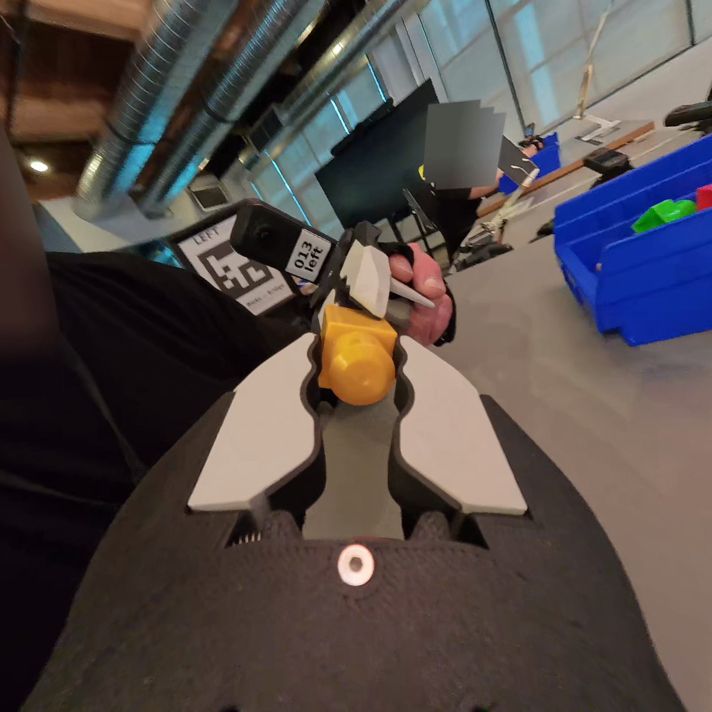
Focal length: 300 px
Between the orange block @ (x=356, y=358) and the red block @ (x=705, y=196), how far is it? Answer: 1.4 feet
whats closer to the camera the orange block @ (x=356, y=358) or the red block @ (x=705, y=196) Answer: the orange block
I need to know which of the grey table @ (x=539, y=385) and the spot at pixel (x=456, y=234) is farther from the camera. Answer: the spot at pixel (x=456, y=234)
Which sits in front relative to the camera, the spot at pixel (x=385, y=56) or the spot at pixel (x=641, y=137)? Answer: the spot at pixel (x=641, y=137)
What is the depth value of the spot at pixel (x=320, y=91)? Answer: 13.2 feet
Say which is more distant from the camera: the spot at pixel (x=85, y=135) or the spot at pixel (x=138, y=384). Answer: the spot at pixel (x=85, y=135)
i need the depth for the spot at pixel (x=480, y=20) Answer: 11.6 feet
